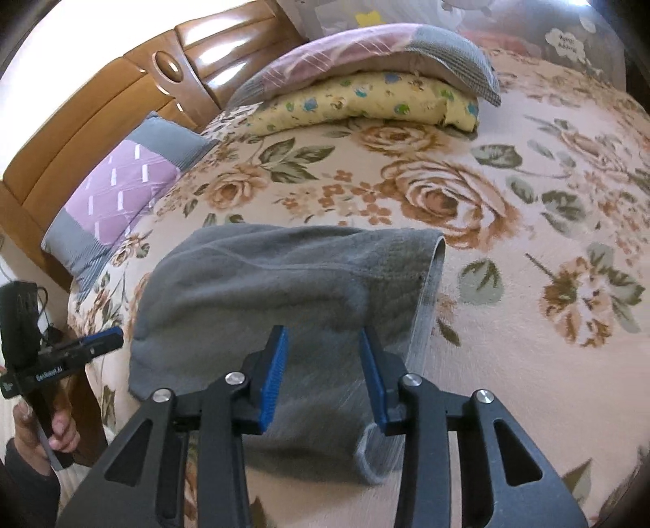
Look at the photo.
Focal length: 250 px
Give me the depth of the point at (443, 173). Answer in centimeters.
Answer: 27.3 centimeters
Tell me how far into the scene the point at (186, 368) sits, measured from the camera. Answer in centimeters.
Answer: 19.1 centimeters
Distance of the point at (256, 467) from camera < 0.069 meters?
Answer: no
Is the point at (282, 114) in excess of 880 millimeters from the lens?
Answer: no
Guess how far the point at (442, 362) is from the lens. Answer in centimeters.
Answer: 16.4 centimeters
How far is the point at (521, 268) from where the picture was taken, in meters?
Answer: 0.176 meters
